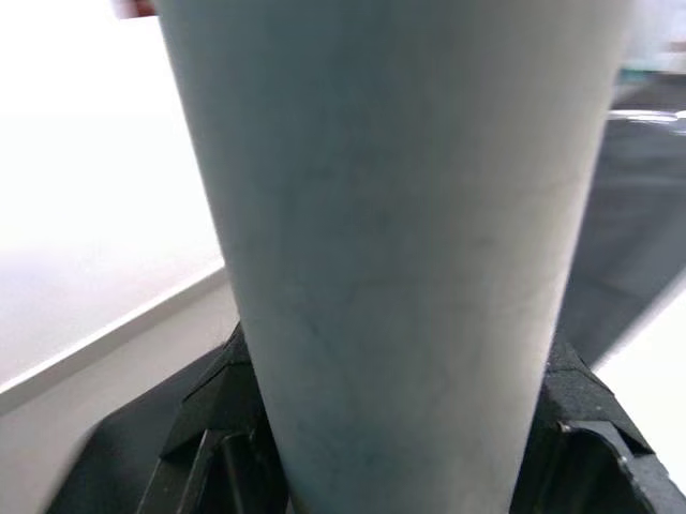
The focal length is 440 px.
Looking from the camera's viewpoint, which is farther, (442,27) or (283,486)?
(283,486)

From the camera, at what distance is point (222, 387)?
0.217ft

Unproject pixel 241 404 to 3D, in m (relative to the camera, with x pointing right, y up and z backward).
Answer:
(-0.015, -0.022, -0.063)

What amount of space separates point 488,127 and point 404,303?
0.065 ft

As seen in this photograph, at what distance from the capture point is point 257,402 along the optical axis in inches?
2.51

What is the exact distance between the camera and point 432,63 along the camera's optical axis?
36mm

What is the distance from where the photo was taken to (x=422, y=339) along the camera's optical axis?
5.0cm

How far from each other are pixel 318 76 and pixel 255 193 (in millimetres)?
14

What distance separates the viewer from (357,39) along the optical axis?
0.036m

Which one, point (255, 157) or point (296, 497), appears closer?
point (255, 157)

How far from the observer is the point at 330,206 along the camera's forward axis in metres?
0.043

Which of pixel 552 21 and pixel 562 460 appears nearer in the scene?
pixel 552 21

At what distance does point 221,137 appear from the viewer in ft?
0.146

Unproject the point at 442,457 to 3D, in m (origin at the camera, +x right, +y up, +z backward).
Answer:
(0.012, -0.025, -0.054)

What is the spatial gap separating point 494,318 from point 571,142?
20 millimetres

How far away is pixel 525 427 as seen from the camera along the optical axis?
0.058 m

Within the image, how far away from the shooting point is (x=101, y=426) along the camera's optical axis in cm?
24.2

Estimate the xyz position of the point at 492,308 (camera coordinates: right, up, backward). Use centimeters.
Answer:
(1.7, -0.6, -5.0)

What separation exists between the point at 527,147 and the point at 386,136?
1.4 cm
